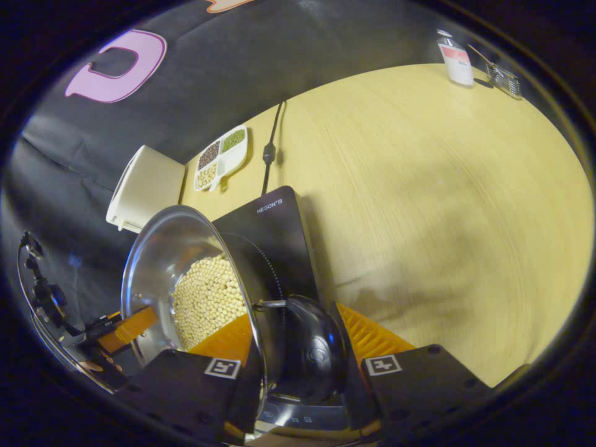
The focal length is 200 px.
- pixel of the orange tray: Not in frame.
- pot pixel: (167,248)
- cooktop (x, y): (272,235)
